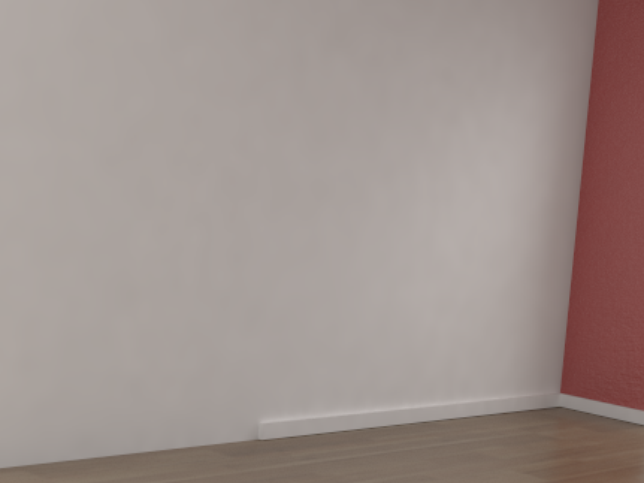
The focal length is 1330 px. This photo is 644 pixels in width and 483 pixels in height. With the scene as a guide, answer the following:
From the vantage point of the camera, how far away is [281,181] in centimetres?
483

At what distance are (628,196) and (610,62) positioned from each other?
64 centimetres

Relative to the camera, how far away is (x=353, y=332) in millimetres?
5174

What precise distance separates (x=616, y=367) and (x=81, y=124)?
2902mm

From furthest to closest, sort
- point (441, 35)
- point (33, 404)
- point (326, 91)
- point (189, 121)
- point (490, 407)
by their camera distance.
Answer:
point (490, 407) > point (441, 35) > point (326, 91) > point (189, 121) > point (33, 404)

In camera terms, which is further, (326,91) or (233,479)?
(326,91)

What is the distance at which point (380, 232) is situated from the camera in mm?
5225

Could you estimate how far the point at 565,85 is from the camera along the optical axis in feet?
19.7

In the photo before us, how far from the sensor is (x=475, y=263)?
5664 millimetres

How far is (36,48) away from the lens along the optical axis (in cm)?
408

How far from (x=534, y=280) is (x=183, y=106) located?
2158 millimetres

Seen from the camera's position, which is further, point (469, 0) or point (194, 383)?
point (469, 0)

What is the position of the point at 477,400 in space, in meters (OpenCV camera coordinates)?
(0.68, 0.69, 5.77)

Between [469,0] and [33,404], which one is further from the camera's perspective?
[469,0]

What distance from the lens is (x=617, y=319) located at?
5991 mm

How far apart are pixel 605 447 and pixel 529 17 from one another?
189 cm

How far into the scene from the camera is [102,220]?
4306mm

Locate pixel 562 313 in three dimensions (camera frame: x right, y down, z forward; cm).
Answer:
(113, 34, 616)

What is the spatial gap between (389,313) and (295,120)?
0.94m

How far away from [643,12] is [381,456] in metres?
2.50

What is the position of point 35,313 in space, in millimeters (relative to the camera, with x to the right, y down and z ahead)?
(-881, 221, 4168)

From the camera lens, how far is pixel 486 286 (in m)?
5.73

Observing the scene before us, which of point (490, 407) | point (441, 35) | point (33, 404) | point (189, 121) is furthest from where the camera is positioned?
point (490, 407)
